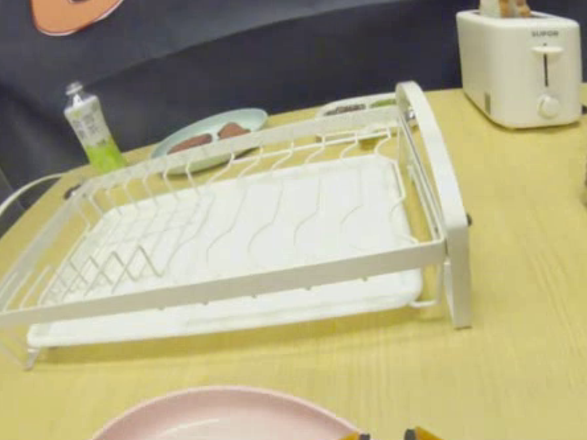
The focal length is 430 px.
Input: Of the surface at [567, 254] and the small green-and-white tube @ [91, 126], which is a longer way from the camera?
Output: small green-and-white tube @ [91, 126]
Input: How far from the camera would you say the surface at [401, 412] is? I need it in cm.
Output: 20.1
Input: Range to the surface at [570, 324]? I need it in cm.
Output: 21.5
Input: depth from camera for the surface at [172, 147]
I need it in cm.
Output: 73.0
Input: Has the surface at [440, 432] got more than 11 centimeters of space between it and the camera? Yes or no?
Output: Yes
